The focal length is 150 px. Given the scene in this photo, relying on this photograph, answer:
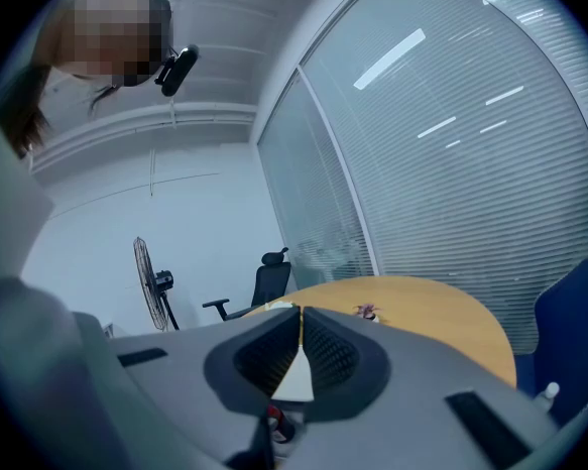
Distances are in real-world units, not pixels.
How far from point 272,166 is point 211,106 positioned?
1.026 m

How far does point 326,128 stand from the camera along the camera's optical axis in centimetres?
83.1

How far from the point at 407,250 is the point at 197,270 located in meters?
1.809

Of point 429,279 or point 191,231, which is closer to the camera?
point 429,279

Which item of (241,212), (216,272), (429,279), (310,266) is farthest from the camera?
(241,212)

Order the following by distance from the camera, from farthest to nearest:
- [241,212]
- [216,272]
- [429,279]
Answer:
[241,212] → [216,272] → [429,279]

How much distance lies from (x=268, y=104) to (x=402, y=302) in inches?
77.40

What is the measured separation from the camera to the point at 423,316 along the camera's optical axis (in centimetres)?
34.1

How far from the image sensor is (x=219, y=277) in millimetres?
1533

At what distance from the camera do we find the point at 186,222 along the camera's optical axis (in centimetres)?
149.0

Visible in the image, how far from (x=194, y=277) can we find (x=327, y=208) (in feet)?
4.900

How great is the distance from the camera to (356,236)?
86.1cm

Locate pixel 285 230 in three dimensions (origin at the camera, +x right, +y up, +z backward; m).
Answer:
(-0.087, 0.048, -1.627)

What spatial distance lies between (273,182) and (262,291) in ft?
3.765

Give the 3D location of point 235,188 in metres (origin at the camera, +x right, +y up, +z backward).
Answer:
(-0.725, 0.574, -1.774)

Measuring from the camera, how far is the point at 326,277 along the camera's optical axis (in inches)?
48.17

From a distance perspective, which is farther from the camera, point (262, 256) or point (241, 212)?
point (241, 212)

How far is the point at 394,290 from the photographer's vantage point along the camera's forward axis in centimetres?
55.5

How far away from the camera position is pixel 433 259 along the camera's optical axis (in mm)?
508

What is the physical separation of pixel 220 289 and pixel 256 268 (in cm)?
46.0

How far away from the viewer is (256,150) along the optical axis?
70.53 inches

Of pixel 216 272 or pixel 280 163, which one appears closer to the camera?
pixel 280 163

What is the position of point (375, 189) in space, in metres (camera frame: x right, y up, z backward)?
(0.411, 0.233, -0.685)
